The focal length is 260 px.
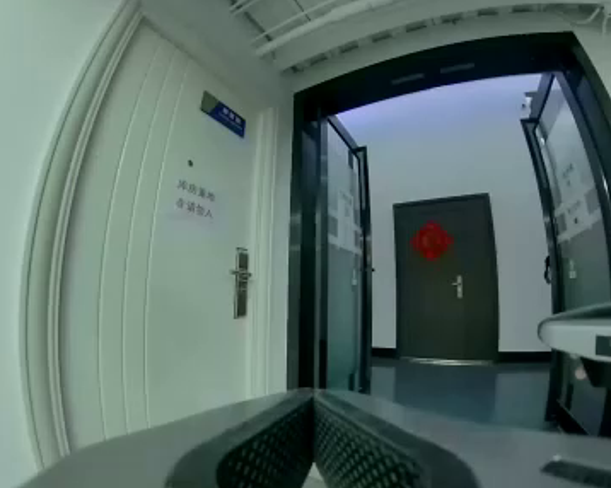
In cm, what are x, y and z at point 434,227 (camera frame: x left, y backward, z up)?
(-187.3, -352.0, 25.0)

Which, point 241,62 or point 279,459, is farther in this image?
point 241,62

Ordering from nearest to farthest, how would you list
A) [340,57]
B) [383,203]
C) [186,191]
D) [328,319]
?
[186,191] < [328,319] < [340,57] < [383,203]

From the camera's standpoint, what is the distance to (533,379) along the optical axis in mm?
2177

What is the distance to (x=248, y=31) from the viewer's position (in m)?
1.420

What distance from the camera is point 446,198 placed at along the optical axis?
3.503 meters

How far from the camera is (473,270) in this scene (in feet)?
10.333

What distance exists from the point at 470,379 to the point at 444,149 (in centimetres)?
329.5

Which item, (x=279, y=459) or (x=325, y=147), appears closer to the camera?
(x=279, y=459)

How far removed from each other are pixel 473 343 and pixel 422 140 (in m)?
3.163

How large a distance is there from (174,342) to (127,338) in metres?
0.190

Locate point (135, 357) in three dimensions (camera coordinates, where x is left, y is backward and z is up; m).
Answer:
(0.583, -0.743, -0.383)

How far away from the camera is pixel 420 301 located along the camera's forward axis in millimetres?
3424

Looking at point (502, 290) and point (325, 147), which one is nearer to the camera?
point (325, 147)

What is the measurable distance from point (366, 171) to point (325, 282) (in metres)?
1.223

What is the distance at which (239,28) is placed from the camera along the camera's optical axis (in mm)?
1348

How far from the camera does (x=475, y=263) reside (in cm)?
315.4

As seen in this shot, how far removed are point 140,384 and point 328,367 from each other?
1.036 metres

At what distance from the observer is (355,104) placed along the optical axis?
1.815 m

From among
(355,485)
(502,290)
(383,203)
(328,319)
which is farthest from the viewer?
(383,203)

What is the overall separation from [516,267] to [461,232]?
34.95 inches

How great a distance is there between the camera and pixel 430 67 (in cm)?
140.0

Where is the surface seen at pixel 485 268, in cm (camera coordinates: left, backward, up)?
(-245.0, -307.5, -31.5)
